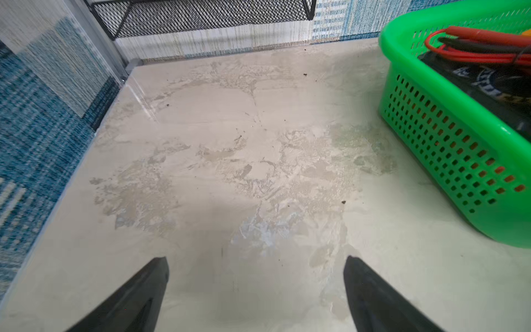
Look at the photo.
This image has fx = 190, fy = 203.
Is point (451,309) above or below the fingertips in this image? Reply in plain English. Point (451,309) appears below the fingertips in the image.
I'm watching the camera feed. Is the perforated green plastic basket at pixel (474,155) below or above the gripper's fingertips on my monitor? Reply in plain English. The perforated green plastic basket at pixel (474,155) appears above the gripper's fingertips in the photo.
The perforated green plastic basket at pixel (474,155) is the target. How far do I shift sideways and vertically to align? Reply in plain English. Slide 17.5 cm to the right and 2.5 cm up.
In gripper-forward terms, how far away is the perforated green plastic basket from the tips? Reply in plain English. About 7.2 cm, forward only.
